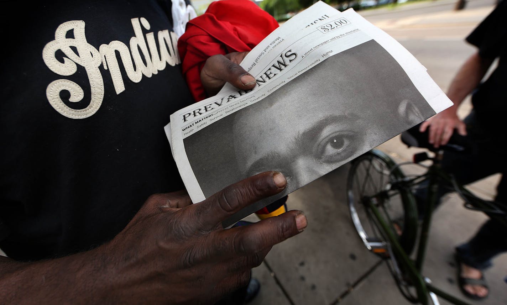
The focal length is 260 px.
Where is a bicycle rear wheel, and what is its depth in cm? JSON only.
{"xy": [391, 207], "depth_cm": 123.2}
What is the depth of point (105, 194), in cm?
42.7
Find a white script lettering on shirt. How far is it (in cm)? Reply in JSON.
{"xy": [107, 61], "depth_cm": 42.4}
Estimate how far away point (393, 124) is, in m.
0.382
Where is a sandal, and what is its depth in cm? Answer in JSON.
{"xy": [470, 282], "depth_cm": 94.9}
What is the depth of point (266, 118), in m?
0.415
